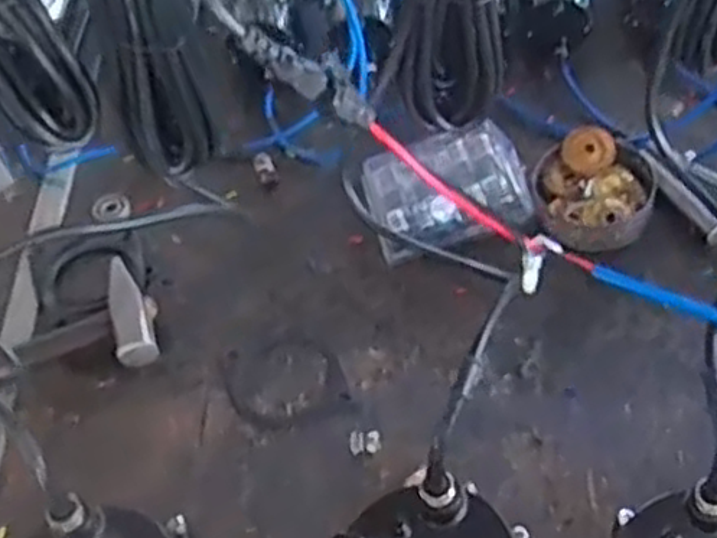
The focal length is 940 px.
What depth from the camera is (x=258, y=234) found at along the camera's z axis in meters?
1.097

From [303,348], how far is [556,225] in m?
0.302

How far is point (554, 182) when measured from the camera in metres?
1.061

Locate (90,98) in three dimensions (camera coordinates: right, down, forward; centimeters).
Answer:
(-18.1, -11.5, 69.8)

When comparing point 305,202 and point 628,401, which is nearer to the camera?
point 628,401

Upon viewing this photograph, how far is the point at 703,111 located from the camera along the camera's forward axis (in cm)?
112.5

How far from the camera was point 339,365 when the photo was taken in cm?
97.6

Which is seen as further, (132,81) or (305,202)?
(305,202)

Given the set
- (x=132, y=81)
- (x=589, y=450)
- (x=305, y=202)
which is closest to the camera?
(x=132, y=81)

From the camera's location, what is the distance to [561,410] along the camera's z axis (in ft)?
2.960

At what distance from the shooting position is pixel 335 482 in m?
0.891

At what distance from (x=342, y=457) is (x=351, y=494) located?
0.134ft

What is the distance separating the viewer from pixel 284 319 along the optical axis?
102.2 centimetres

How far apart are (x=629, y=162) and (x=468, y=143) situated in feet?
0.616

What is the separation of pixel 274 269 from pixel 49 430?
0.923ft

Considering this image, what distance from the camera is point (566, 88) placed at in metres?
1.199

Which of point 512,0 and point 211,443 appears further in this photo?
point 512,0

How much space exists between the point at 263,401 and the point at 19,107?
0.376 metres

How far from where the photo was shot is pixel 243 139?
118.5cm

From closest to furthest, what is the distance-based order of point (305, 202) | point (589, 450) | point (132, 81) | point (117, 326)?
point (132, 81) → point (589, 450) → point (117, 326) → point (305, 202)

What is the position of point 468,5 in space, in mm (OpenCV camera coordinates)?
(73, -168, 621)

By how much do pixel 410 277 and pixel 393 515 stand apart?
50.0 cm

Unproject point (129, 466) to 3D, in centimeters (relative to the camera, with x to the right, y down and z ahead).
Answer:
(-21.6, 19.2, 92.8)
